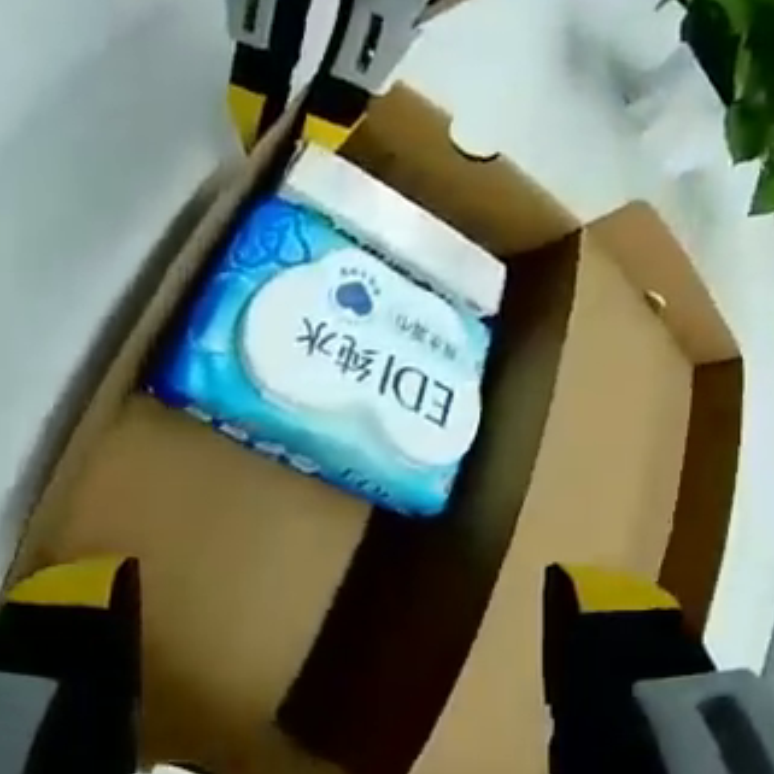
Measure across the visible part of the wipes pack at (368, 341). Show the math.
Real size ≈ 12.8 cm
Opposite edges: (221, 263), (480, 402)
Apparent size = √((480 − 221)² + (402 − 263)²) = 294 px
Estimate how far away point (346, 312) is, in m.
0.205
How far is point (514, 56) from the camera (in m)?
0.435
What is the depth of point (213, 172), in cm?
27.5
